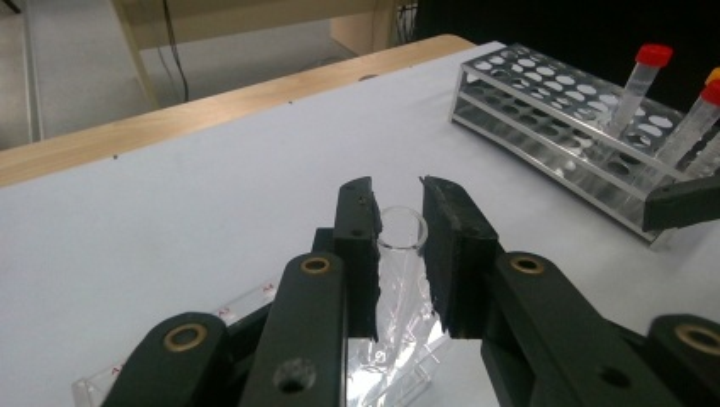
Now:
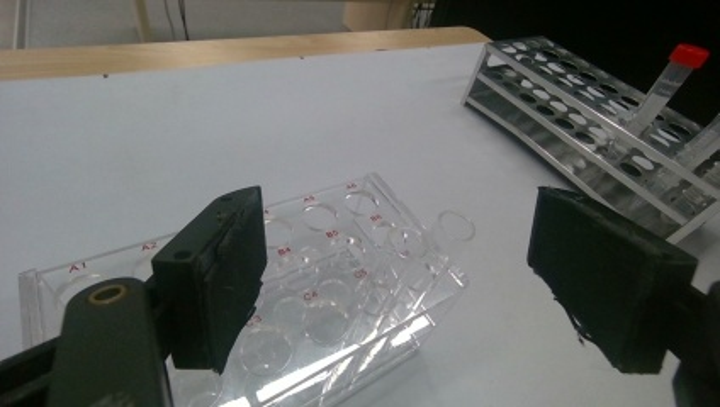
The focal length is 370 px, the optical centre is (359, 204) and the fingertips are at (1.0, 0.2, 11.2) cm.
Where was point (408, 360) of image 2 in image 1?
[423, 392]
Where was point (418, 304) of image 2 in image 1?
[424, 347]
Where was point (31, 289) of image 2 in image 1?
[83, 396]
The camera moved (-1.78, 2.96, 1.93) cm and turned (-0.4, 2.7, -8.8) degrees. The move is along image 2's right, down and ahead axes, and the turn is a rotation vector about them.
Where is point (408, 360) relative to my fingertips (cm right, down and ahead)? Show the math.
Same point in image 1: (423, 392)
Lens distortion: small
With the camera's turn undone = (423, 392) rotated by (0.4, -2.7, 8.8) degrees = (376, 394)
Parallax in y = 394 - 360 = 34 px
Pixels from centre = 394 - 204 = 190 px
Depth = (focal length * move down - pixels from centre * move ahead) / parallax = (370 * 2.96 - 190 * 1.93) / 34 = (1095.2 - 366.7) / 34 = 728.5 / 34 = 21.4 cm
Right of the camera = (x - centre x) * depth / focal length = (408 - 359) * 21.4 / 370 = 2.8 cm
Down from the camera = (y - centre y) * depth / focal length = (360 - 204) * 21.4 / 370 = 9.0 cm
From the fingertips = (right, down, depth) - fingertips = (2.8, 9.0, 21.4) - (1.0, 0.2, 11.2) = (1.8, 8.8, 10.2) cm
Would closing now pinch that exact spot? no
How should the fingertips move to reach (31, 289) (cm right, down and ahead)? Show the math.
Same point in image 1: (83, 396)
Lens distortion: small
With the camera's turn undone = (83, 396) rotated by (0.4, -2.7, 8.8) degrees = (28, 353)
Parallax in y = 353 - 289 = 64 px
Pixels from centre = 353 - 204 = 149 px
Depth = (focal length * move down - pixels from centre * move ahead) / parallax = (370 * 2.96 - 149 * 1.93) / 64 = (1095.2 - 287.57) / 64 = 807.63 / 64 = 12.6 cm
Right of the camera: about -11.3 cm
Down from the camera: about 3.0 cm
From the fingertips = (right, down, depth) - fingertips = (-11.3, 3.0, 12.6) - (1.0, 0.2, 11.2) = (-12.3, 2.8, 1.4) cm
Would closing now pinch that exact spot? no
